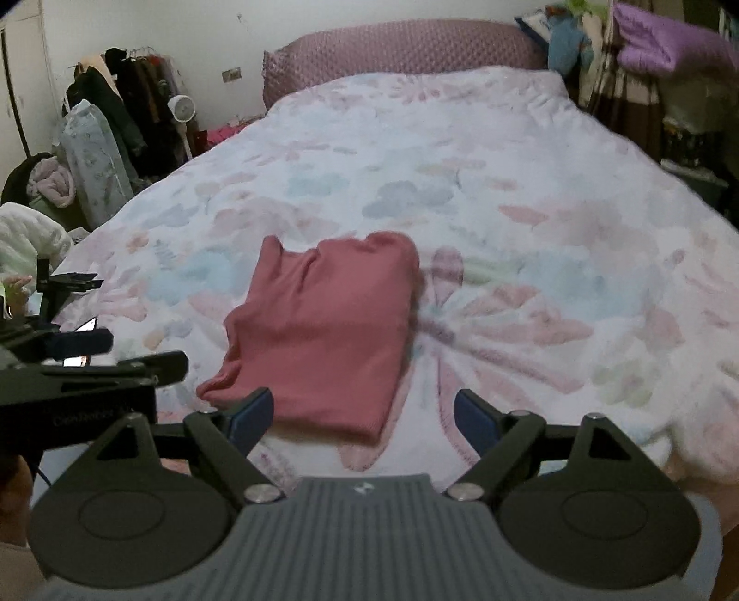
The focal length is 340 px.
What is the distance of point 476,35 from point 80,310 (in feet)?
7.52

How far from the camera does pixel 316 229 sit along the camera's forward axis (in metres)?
0.59

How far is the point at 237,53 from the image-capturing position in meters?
2.00

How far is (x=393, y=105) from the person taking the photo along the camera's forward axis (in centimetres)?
146.1

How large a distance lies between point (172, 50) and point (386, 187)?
282.0 cm

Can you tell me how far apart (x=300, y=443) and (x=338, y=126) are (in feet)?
4.28

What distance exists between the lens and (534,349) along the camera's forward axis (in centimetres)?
33.0

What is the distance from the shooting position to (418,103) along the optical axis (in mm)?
1459

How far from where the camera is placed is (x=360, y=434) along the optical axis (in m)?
0.28

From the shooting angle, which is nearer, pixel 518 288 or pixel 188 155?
pixel 518 288

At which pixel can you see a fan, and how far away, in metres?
[181,109], 2.000 metres

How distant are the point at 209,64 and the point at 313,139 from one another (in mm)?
1987

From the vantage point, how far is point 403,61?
1674mm

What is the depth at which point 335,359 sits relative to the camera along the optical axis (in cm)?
34.3

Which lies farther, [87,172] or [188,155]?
[188,155]

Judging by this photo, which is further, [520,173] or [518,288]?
[520,173]

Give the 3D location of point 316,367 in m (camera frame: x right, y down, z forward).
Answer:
(-0.048, 0.052, 0.338)

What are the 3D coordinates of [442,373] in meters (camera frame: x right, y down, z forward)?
(0.074, 0.056, 0.325)
